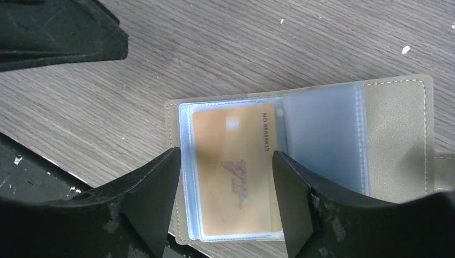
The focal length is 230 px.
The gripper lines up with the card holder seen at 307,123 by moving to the right.
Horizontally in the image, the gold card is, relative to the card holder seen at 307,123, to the left.
